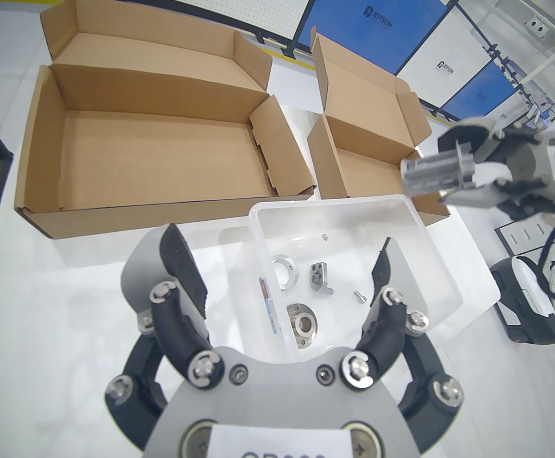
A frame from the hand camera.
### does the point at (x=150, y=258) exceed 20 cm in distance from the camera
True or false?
false

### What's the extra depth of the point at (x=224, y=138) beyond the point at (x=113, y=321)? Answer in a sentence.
The distance from the camera to the point at (x=224, y=138) exceeds that to the point at (x=113, y=321) by 17 cm.

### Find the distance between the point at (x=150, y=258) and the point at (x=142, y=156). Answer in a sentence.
In the real scene, the point at (x=150, y=258) and the point at (x=142, y=156) are separated by 29 cm, point to point.

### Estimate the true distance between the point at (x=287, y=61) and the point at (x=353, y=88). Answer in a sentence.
The segment joining the point at (x=287, y=61) and the point at (x=353, y=88) has a length of 188 cm.

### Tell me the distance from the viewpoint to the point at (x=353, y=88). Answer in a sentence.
The distance between the camera and the point at (x=353, y=88) comes out to 50 cm.

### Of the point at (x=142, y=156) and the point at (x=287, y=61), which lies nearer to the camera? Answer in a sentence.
Comparing the point at (x=142, y=156) with the point at (x=287, y=61), the nearer to the camera is the point at (x=142, y=156).

